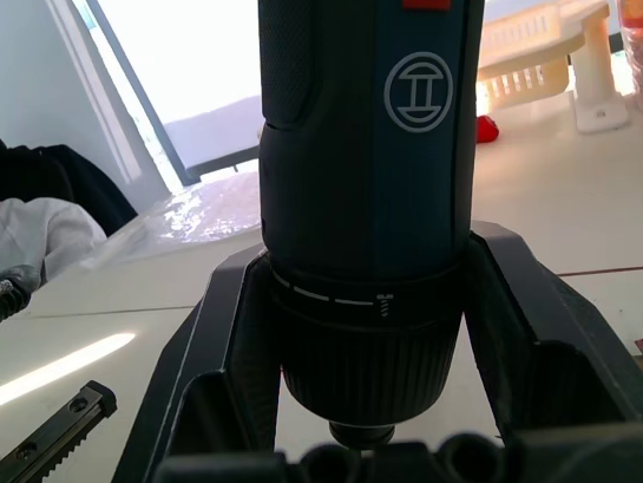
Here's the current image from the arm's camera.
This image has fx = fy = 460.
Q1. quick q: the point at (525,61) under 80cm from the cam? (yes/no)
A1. yes

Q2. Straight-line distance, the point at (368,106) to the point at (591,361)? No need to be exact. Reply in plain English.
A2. They're about 5cm apart.

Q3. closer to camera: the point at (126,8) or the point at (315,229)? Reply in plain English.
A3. That would be the point at (315,229).

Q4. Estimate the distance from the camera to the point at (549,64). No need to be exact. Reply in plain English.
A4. It's 41cm away.

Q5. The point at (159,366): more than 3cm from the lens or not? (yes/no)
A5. yes

